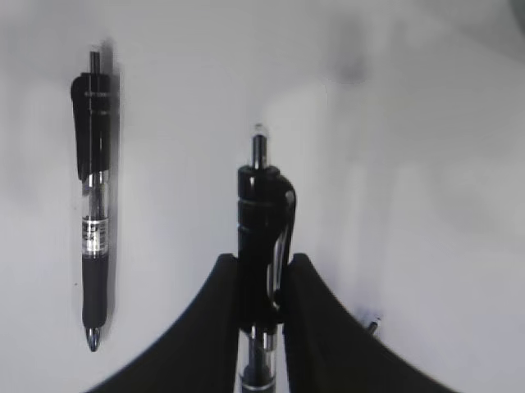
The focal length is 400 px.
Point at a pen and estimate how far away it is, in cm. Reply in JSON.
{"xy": [90, 88], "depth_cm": 17.2}
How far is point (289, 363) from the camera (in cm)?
10.5
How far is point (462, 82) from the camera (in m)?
0.18
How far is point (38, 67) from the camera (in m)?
0.18
